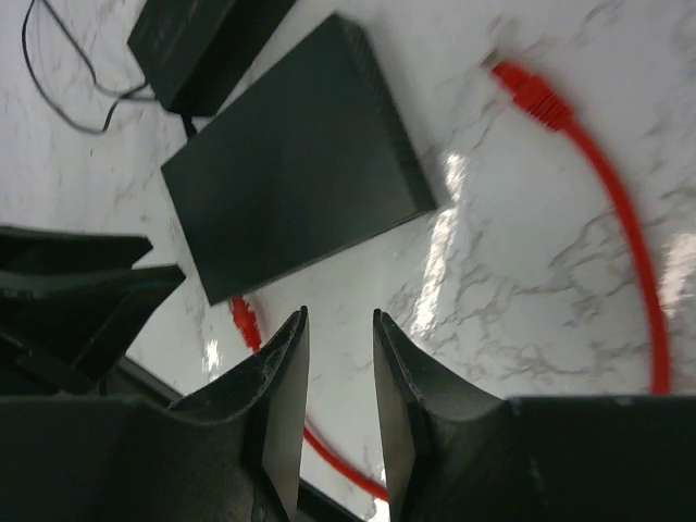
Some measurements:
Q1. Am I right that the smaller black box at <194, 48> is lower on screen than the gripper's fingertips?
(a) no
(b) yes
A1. a

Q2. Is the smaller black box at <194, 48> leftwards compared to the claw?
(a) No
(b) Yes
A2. b

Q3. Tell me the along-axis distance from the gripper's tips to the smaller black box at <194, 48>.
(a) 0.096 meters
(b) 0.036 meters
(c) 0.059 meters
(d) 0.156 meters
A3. d

